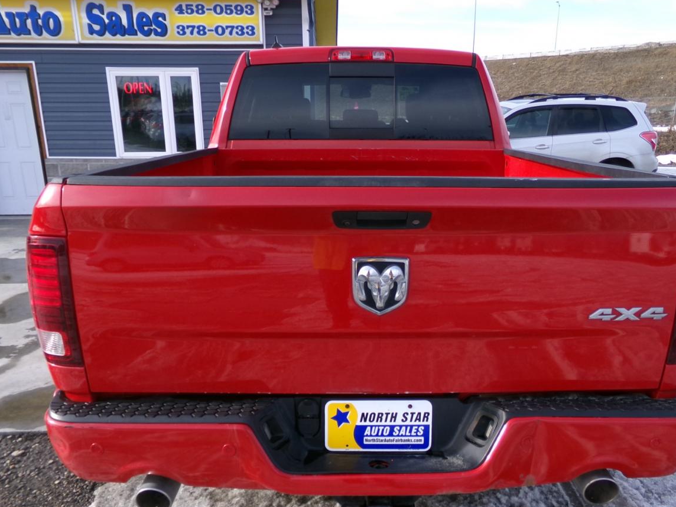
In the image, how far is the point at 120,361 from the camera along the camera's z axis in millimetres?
1833

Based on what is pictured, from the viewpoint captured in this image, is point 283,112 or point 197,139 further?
point 197,139

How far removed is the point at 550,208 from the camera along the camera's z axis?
65.1 inches

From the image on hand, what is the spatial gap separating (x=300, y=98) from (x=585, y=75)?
66.1 m

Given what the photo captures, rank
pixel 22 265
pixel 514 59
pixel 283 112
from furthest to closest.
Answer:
pixel 514 59 → pixel 22 265 → pixel 283 112

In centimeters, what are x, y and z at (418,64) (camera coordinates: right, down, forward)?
(53, -122, 359)

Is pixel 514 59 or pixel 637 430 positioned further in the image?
pixel 514 59

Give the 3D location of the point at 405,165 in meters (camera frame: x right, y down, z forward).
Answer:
(0.44, -0.56, 3.52)

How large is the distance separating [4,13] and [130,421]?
987 centimetres

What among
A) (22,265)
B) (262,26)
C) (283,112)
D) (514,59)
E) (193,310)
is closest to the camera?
(193,310)

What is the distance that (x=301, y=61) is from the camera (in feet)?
11.8

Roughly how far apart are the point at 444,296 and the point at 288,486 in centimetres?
82

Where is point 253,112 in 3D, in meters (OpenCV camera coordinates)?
(-0.54, -0.91, 3.62)

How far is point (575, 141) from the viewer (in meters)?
9.60

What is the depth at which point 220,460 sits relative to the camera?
181 cm

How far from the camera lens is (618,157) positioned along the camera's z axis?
945 centimetres

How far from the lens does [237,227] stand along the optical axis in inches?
67.0

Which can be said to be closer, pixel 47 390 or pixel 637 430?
pixel 637 430

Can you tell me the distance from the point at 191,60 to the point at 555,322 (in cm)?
913

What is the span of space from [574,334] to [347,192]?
877mm

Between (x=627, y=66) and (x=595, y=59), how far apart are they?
521 cm

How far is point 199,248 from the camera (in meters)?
1.71

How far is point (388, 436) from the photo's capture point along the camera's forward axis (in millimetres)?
1889
